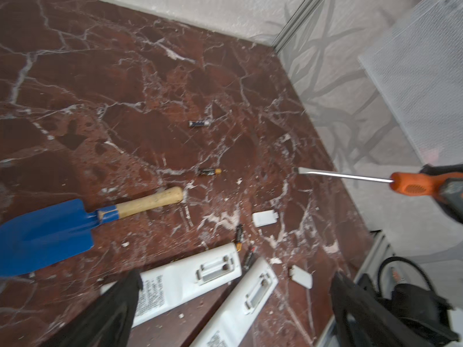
Which gripper side, left or right, should face away from the trowel at (47, 231) for a sideways push, as the camera sees it?
Right.
For the screwdriver at (413, 184) to be deleted by the crop, which half of the frame should be trimmed off, right or left?
Right.
Does the right half of the photo contain more or less of the trowel at (47, 231) than the left half?
Less.
Suppose the screwdriver at (413, 184) gets flicked horizontally so it crosses the whole picture before leaving. Does it go right or left?
Left.
